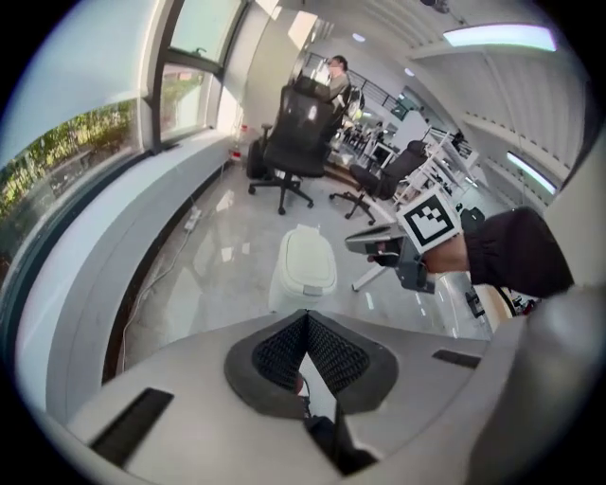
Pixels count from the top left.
[INFO] measured depth of pixel x=229, y=258 (cm): 79.4
[INFO] spatial distance pixel x=330, y=227 to pixel x=247, y=303 (cm): 96.7
[INFO] shallower of pixel x=254, y=225 and pixel x=389, y=137: pixel x=254, y=225
[INFO] Distance (pixel x=250, y=278, pixel x=312, y=180) (cm): 161.4
